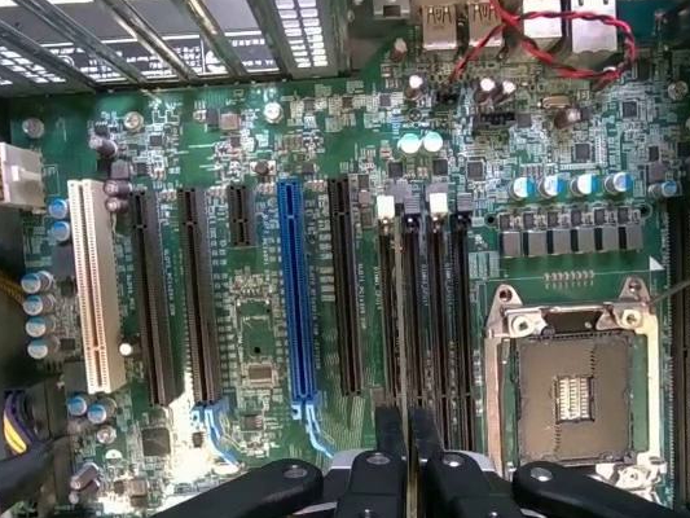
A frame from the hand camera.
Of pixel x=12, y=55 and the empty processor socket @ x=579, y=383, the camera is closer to pixel x=12, y=55.
